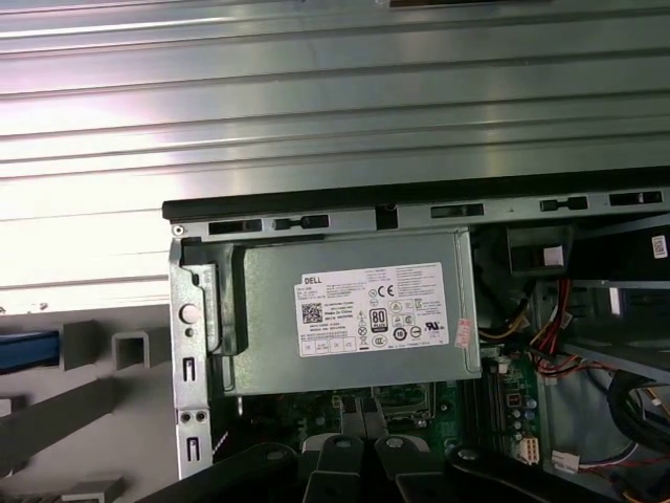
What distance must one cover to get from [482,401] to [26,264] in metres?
0.424

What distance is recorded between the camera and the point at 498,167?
1.248ft

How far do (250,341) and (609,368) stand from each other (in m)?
0.298

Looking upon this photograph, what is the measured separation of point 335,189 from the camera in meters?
0.207

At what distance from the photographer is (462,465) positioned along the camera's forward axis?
3.67 inches

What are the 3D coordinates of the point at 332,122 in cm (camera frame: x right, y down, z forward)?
(-0.2, -12.5, 38.3)

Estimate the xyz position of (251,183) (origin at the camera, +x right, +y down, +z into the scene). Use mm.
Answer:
(-76, -67, 380)

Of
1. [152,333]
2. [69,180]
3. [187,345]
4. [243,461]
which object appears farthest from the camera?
[69,180]

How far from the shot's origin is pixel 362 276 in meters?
0.215

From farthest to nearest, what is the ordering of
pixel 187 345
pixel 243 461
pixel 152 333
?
pixel 152 333, pixel 187 345, pixel 243 461

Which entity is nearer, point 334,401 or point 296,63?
point 334,401

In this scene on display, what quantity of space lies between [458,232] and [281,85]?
252 mm

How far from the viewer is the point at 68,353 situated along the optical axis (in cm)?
33.1

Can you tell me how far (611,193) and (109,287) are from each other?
1.278ft

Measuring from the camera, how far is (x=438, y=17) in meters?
0.387

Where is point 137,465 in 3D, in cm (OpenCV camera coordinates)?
(-17.2, 18.2, 35.8)

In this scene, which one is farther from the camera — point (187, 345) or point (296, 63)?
point (296, 63)

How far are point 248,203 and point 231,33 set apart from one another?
0.265 metres

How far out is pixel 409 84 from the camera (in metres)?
0.384

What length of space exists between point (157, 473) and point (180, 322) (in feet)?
0.775

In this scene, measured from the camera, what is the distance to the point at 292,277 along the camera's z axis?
0.704 ft

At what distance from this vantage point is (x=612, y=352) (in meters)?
0.278
